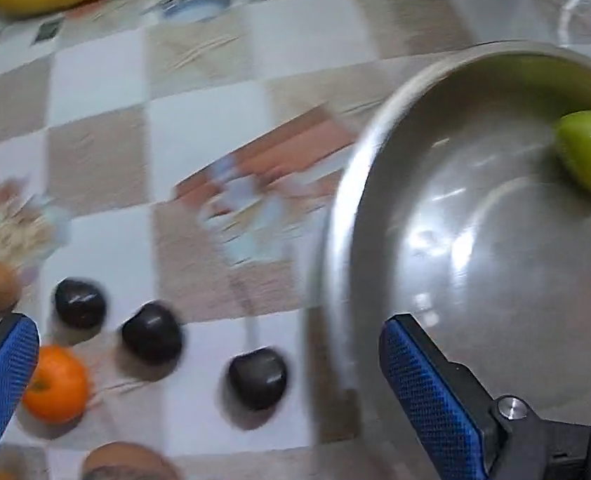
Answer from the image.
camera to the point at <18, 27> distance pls 25.5 cm
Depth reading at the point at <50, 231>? 20.7 cm
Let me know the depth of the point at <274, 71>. 22.4 cm
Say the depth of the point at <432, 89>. 18.4 cm
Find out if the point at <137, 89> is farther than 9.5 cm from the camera Yes
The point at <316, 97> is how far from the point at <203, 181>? 7.5 cm
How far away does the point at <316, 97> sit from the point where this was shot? 21.9 cm
